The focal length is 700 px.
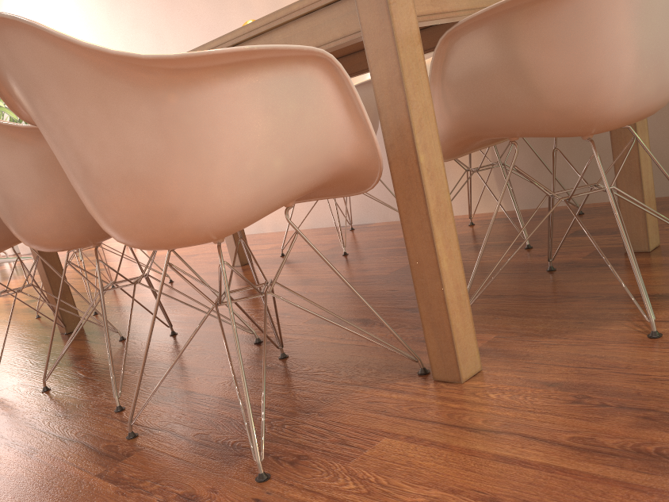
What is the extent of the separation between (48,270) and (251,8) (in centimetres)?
200

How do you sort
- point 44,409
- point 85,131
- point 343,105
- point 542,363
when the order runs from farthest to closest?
1. point 44,409
2. point 542,363
3. point 343,105
4. point 85,131

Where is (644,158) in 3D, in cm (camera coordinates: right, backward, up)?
(88, -205, 26)

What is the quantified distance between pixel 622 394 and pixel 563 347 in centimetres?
28

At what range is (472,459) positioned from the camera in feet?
3.68

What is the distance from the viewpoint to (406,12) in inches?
52.8

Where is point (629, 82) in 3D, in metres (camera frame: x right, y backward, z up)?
(0.59, -1.46, 0.33)

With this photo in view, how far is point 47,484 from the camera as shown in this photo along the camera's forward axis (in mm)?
1404

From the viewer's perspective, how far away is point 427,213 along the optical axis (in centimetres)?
138

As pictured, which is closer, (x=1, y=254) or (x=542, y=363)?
(x=542, y=363)

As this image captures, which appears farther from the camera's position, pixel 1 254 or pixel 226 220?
pixel 1 254

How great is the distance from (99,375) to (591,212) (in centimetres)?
193

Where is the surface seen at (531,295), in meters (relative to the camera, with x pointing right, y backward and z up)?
(0.54, -1.93, -0.12)

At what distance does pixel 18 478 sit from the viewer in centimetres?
147

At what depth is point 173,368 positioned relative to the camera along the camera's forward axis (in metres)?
2.02

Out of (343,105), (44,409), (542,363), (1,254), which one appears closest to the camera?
(343,105)

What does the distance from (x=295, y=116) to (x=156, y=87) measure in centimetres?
25

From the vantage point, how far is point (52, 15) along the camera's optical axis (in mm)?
7064

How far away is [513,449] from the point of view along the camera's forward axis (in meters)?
1.13

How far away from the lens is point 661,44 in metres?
1.46

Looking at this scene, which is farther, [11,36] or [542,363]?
[542,363]

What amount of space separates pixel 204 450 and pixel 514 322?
0.82 m

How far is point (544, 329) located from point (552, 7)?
690 millimetres
